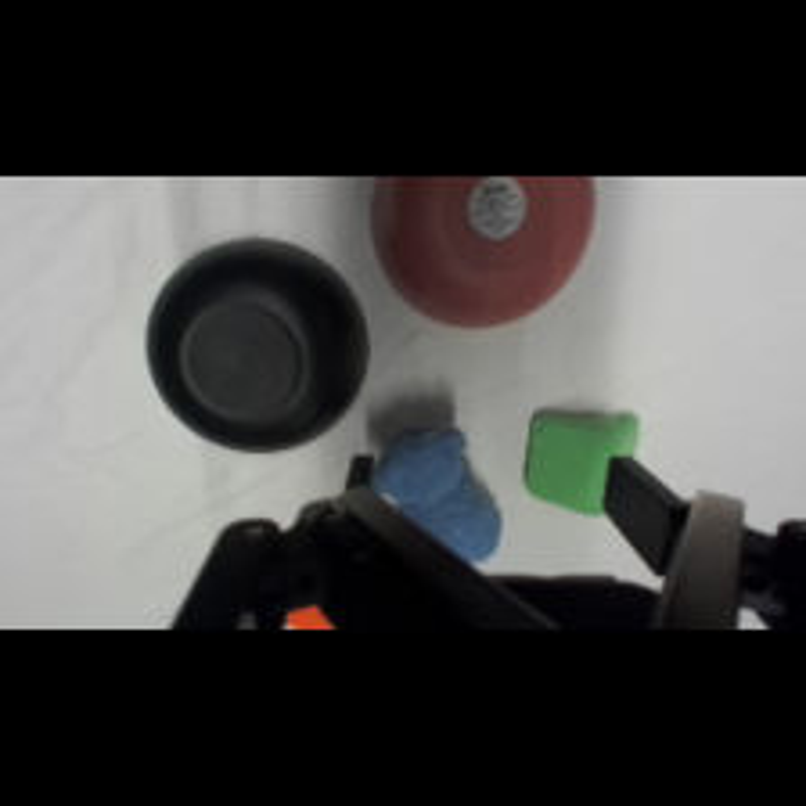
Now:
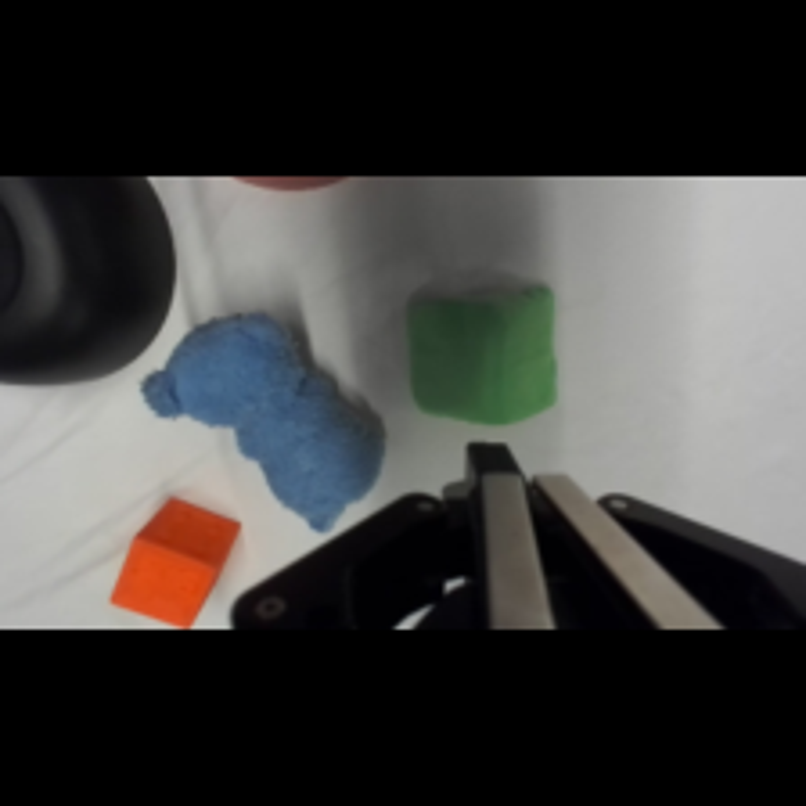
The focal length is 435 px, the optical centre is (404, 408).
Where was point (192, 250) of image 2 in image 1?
[382, 361]
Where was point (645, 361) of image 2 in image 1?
[695, 474]
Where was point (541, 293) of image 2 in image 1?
[631, 419]
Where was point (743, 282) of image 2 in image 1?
[771, 425]
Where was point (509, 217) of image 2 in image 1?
[613, 364]
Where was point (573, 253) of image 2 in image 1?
[655, 393]
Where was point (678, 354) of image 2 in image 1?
[719, 471]
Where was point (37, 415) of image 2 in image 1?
[235, 468]
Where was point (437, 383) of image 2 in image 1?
[551, 480]
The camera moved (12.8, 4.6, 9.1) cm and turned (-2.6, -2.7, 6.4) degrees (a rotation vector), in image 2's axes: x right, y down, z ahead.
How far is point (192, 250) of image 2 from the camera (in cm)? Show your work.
Same point in image 1: (382, 361)
Lens distortion: small
Corrected for the turn = (382, 361) rotated by (2.6, 2.7, -6.4) degrees = (396, 343)
Disparity in x = 396 - 192 = 204 px
Pixels from centre = 396 - 404 = -8 px
Depth = (focal length * move right - pixels from centre * move ahead) / disparity = (435 * 12.8 - (-8) * 9.1) / 204 = (5568 - (-72.8)) / 204 = 5640.8 / 204 = 27.7 cm
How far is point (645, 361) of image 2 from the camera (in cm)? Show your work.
Same point in image 1: (695, 474)
Lens distortion: small
Corrected for the turn = (695, 474) rotated by (2.6, 2.7, -6.4) degrees = (729, 421)
Disparity in x = 729 - 645 = 84 px
Pixels from centre = 729 - 404 = 325 px
Depth = (focal length * move right - pixels from centre * move ahead) / disparity = (435 * 12.8 - 325 * 9.1) / 84 = (5568 - 2957.5) / 84 = 2610.5 / 84 = 31.1 cm
